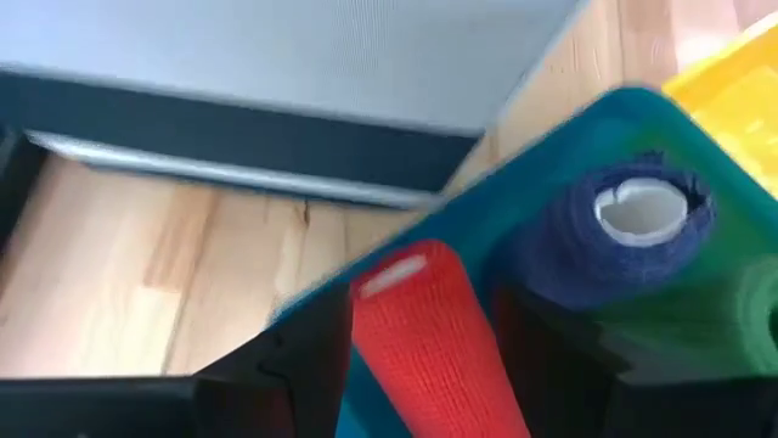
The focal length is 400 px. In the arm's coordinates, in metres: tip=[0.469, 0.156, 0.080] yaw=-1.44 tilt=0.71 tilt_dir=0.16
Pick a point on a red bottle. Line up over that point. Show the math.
Red bottle: pixel (424, 347)
Going straight down, the gripper lands at: (424, 301)
Gap right in the image ≈ 0.000 m
Gap up in the image ≈ -0.014 m
Image right, in the arm's axes = (cos(yaw), sin(yaw)) = (cos(-1.44), sin(-1.44)) = (0.130, -0.991)
Image up, in the arm's axes = (-sin(yaw), cos(yaw)) = (0.991, 0.130)
Move = gap right × image right + gap up × image up = 0.000 × (0.130, -0.991) + (-0.014) × (0.991, 0.130) = (-0.014, -0.002) m
Target = tip + move = (0.469, 0.156) + (-0.014, -0.002) = (0.455, 0.154) m
Length of the move = √((-0.014)² + (-0.002)²) = 0.014 m
Lined up before the move (within 0.02 m)? 0.014 < 0.02, so yes
